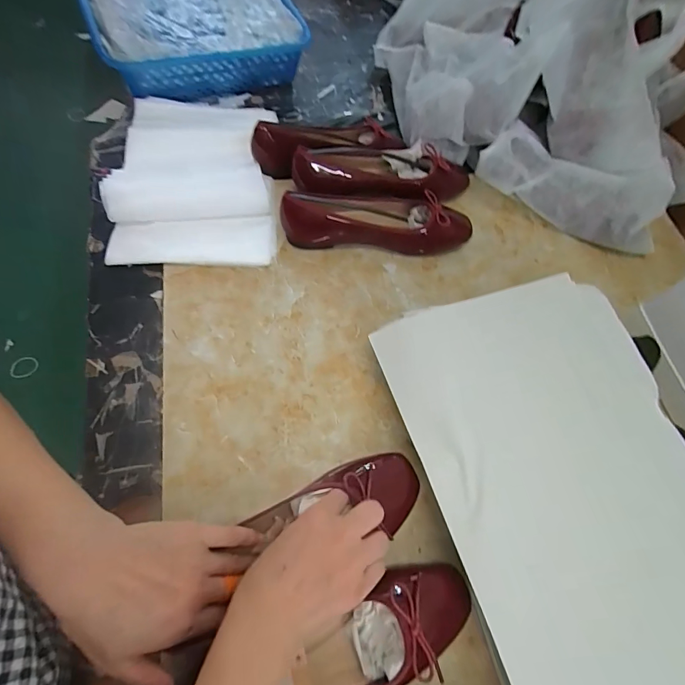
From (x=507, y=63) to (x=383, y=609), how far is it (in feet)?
2.245

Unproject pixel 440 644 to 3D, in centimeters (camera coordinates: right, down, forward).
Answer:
(8.3, 25.7, 33.7)

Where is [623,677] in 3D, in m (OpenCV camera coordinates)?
(0.235, 0.281, 0.335)

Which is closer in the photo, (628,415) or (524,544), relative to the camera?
(524,544)

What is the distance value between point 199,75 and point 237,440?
570 millimetres

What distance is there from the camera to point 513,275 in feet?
1.827

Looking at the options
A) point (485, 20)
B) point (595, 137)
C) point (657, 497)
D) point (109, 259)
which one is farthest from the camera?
point (485, 20)

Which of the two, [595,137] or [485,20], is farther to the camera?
[485,20]

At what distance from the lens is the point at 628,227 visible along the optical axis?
56.4cm

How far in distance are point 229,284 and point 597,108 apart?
21.57 inches

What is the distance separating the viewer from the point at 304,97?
27.71 inches

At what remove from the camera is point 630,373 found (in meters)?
0.449

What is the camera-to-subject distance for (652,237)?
1.891 ft

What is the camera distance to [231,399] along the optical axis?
429 millimetres

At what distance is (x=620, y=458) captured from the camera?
1.414 ft

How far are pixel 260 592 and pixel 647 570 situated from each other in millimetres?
367

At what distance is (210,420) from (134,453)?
0.268 ft

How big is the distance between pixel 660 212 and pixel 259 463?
2.066 ft

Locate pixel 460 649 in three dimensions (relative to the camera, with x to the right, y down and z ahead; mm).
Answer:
(108, 282, 366)

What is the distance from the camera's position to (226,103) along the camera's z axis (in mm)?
651

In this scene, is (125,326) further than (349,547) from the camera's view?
Yes

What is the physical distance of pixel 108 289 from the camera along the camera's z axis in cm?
47.6

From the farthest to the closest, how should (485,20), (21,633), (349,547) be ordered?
(485,20) → (349,547) → (21,633)
